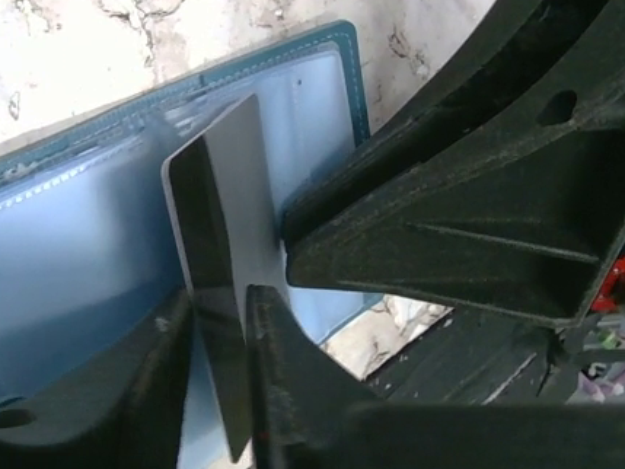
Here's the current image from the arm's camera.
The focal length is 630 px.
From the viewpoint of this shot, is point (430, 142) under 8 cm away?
No.
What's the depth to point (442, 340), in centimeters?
29.6 cm.
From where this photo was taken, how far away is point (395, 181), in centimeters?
16.4 cm.
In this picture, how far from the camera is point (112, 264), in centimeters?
15.1 cm.
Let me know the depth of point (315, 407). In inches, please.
3.0 in.
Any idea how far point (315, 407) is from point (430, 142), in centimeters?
11.8 cm.
